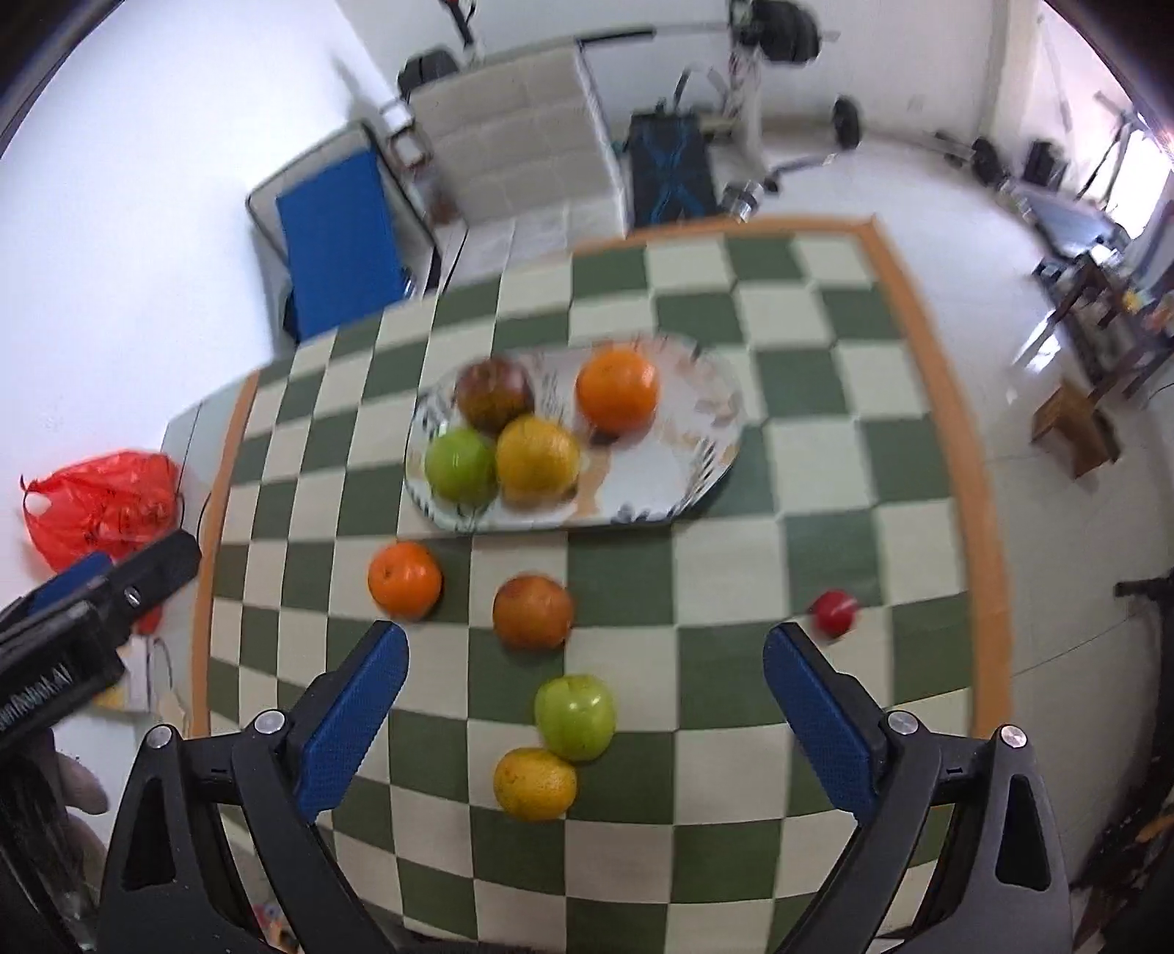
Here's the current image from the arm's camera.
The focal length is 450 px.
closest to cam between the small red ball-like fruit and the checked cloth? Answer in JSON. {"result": "small red ball-like fruit"}
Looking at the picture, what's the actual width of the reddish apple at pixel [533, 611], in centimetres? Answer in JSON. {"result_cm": 5.5}
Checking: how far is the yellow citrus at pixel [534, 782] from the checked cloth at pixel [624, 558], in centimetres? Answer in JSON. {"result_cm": 17.3}
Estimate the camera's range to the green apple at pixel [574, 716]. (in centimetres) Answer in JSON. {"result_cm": 25.7}
